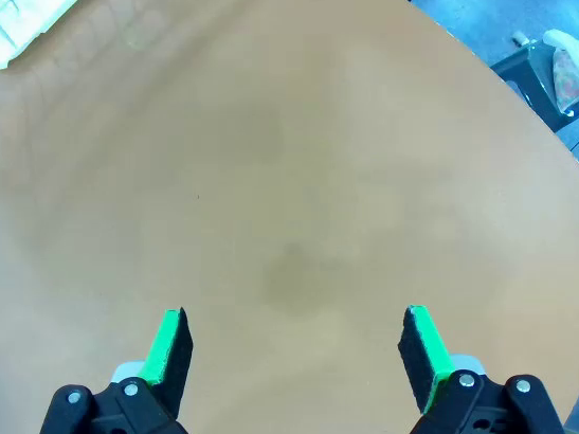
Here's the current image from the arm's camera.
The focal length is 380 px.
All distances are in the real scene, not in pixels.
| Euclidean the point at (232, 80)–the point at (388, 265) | 0.21 m. |
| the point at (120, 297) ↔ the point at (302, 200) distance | 0.17 m. |
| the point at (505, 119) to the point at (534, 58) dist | 0.87 m. |
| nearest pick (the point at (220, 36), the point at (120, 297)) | The point at (120, 297). |
